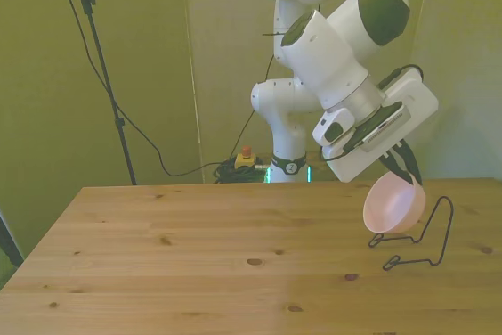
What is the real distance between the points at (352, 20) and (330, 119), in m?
0.153
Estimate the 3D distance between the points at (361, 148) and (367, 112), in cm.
6.7
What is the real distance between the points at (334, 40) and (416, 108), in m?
0.178
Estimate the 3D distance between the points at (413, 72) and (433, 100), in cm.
5.5
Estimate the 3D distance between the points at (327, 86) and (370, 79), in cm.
6.8
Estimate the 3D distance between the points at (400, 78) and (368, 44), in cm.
7.5
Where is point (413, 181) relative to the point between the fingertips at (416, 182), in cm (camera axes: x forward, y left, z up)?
-1.2, 1.3, 0.1
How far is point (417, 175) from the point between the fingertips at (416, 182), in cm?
2.1
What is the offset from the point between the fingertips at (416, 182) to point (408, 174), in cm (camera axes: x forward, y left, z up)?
-1.7, 2.3, 1.3
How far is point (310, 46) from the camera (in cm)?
51.5
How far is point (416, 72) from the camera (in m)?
0.563
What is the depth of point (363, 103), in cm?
54.2
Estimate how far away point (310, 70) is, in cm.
53.3
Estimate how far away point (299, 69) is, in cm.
54.3
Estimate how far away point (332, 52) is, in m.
0.516
